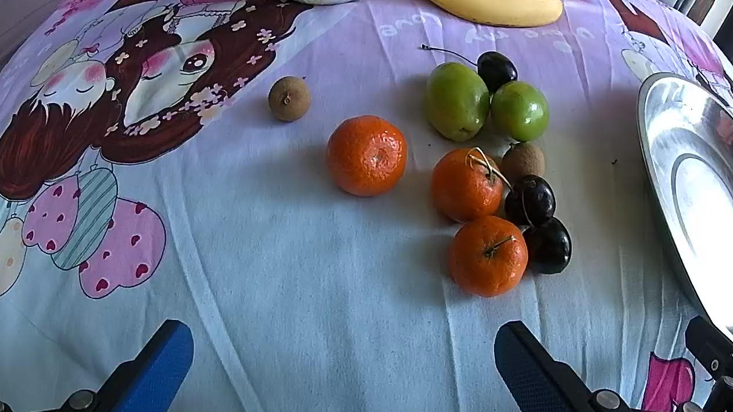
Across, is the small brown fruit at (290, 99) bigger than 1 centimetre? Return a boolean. True
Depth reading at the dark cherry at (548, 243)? 15.1 centimetres
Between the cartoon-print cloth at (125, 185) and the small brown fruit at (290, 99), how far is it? 11.9 centimetres
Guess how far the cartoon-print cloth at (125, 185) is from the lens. 19.8 centimetres
